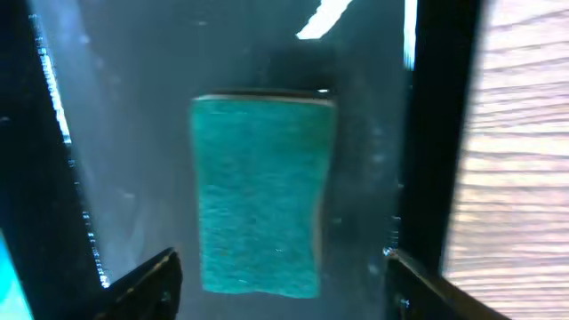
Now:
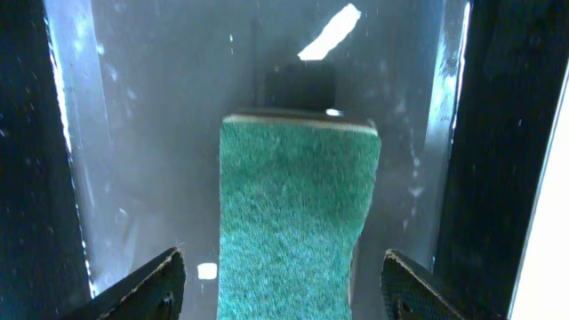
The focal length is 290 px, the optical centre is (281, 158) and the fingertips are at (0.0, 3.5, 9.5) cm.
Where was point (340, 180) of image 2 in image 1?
[301, 147]
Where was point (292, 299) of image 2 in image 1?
[266, 254]
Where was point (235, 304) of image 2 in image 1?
[216, 260]
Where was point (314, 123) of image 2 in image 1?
[275, 98]
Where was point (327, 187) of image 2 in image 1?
[289, 153]
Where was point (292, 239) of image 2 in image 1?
[262, 203]
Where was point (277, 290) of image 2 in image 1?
[252, 248]
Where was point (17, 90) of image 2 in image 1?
[11, 81]
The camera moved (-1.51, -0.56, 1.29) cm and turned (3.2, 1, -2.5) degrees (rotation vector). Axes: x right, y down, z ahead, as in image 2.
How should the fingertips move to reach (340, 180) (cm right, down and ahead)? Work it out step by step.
In image 1: (301, 147)
Lens distortion: small
Corrected for the turn = (301, 147) rotated by (-3.2, -1, 2.5) degrees = (296, 164)
Shift in x = 296 - 340 = -44 px
Pixels from centre = 296 - 281 = 15 px
Depth = (focal length * move right - pixels from centre * move ahead) / shift = (290 * (-1.51) - 15 * 1.29) / (-44) = (-437.9 - 19.35) / (-44) = -457.25 / (-44) = 10.4 cm
Right of the camera = (x - centre x) * depth / focal length = (340 - 281) * 10.4 / 290 = 2.1 cm
Down from the camera = (y - centre y) * depth / focal length = (180 - 158) * 10.4 / 290 = 0.8 cm
Offset = (right, down, depth) - fingertips = (2.1, 0.8, 10.4) - (0.0, 3.5, 9.5) = (2.1, -2.7, 0.9) cm
Would the fingertips close on that exact spot? no
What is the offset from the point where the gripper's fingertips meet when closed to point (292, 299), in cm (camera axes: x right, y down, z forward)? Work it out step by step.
In image 1: (266, 254)
Lens distortion: small
Corrected for the turn = (266, 254) rotated by (-3.2, -1, 2.5) degrees = (256, 272)
Shift in x = 256 - 292 = -36 px
Pixels from centre = 256 - 281 = -25 px
Depth = (focal length * move right - pixels from centre * move ahead) / shift = (290 * (-1.51) - (-25) * 1.29) / (-36) = (-437.9 - (-32.25)) / (-36) = -405.65 / (-36) = 11.3 cm
Right of the camera = (x - centre x) * depth / focal length = (292 - 281) * 11.3 / 290 = 0.4 cm
Down from the camera = (y - centre y) * depth / focal length = (299 - 158) * 11.3 / 290 = 5.5 cm
Offset = (right, down, depth) - fingertips = (0.4, 5.5, 11.3) - (0.0, 3.5, 9.5) = (0.4, 2.0, 1.8) cm
Would the fingertips close on that exact spot? no
